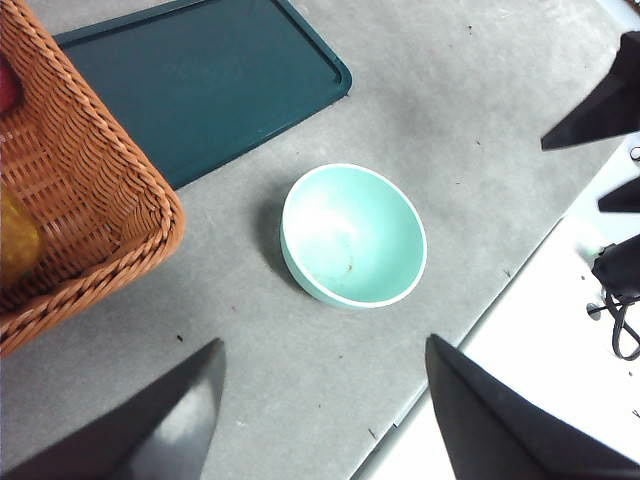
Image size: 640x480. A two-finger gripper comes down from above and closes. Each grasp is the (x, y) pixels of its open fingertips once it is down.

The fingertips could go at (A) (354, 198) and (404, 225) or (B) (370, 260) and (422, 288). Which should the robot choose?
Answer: B

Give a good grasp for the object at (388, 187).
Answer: [[336, 337], [353, 277]]

